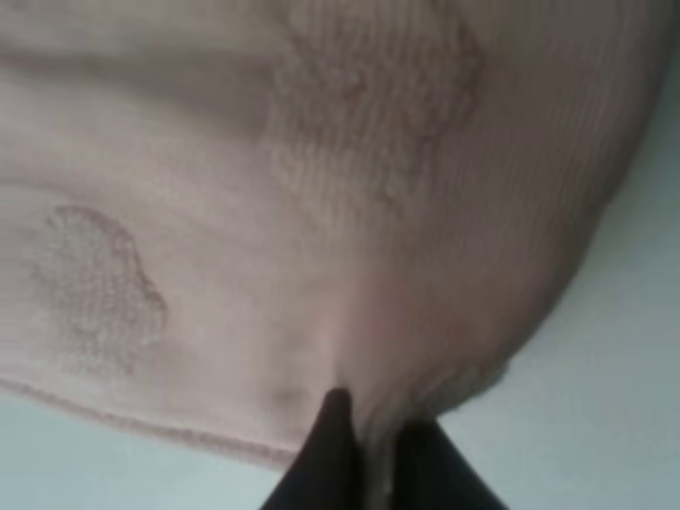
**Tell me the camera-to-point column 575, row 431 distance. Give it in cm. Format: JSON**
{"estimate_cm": 12.8}

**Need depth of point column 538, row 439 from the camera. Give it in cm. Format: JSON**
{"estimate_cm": 13.1}

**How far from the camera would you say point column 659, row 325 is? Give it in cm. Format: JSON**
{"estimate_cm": 11.6}

